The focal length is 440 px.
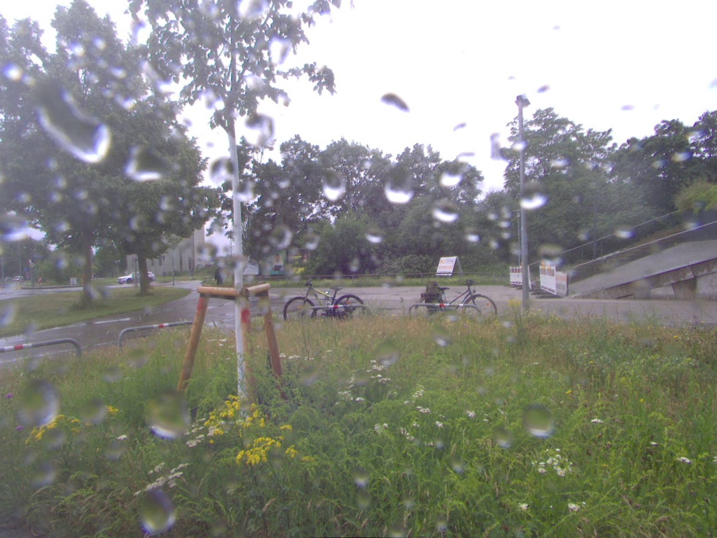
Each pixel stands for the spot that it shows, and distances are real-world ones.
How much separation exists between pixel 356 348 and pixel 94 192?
15.7 meters

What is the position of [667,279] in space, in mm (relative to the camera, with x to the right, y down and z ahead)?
(9548, 317, 13680)

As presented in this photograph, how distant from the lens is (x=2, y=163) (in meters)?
14.0

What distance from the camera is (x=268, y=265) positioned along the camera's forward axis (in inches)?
1989

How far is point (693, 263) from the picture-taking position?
13526mm

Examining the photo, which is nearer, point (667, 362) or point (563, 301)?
point (667, 362)

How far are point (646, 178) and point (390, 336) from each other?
37.2 metres

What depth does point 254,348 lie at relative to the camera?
20.3 ft

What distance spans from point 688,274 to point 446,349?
11.5 meters

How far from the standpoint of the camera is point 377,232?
45.9 meters

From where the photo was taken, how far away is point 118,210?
16.1 meters

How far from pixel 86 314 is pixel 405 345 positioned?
41.6ft

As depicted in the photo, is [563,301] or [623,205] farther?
[623,205]

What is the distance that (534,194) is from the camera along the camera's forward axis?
4280 cm

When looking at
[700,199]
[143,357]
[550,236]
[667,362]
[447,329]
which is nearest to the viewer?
[667,362]

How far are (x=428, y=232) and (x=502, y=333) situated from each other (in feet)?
117

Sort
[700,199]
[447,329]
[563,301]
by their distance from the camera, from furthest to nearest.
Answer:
[700,199], [563,301], [447,329]

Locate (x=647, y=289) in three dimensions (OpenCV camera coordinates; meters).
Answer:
(9.14, 0.64, 13.98)

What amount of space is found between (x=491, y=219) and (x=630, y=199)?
38.5 ft

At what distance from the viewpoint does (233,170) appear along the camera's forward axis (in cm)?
334

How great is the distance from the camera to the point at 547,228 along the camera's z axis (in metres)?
38.3

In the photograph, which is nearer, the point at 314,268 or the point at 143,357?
the point at 143,357

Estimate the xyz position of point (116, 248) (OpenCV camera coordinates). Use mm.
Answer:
(-15656, -1298, 28301)
